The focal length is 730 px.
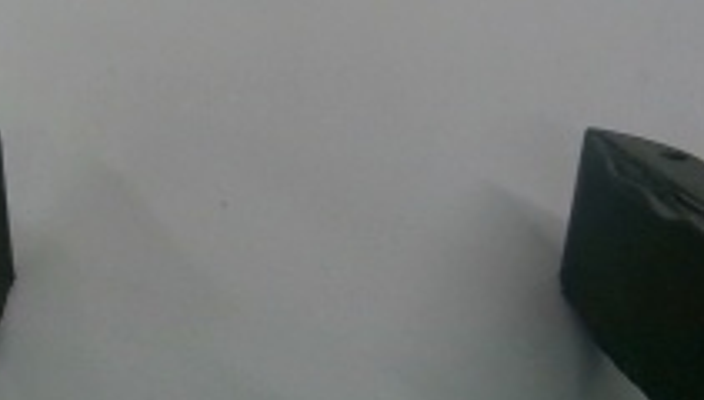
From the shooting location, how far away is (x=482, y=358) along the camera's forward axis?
0.337 ft

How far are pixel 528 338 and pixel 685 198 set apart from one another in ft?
0.111

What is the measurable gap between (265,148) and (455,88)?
3.3cm

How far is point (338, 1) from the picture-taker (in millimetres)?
124

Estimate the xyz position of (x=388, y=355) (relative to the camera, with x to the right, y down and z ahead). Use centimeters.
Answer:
(0.4, 2.0, 10.1)

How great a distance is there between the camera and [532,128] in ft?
0.390

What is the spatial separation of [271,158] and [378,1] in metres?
0.036

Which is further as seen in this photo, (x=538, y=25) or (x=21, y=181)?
(x=538, y=25)

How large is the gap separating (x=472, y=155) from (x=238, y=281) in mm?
41

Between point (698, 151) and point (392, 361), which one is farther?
point (698, 151)

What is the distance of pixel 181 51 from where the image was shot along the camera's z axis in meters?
0.115

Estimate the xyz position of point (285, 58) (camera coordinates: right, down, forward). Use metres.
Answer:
(-0.011, -0.023, 0.117)

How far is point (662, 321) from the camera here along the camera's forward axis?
0.081m

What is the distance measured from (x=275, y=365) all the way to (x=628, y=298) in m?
0.043

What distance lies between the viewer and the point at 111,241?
0.328 feet

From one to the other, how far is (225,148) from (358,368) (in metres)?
0.037

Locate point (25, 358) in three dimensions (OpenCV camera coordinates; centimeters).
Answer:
(-4.3, 2.1, 9.2)

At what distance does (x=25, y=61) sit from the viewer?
0.358 feet

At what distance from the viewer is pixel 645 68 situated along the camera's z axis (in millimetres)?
127

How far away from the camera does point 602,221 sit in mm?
88
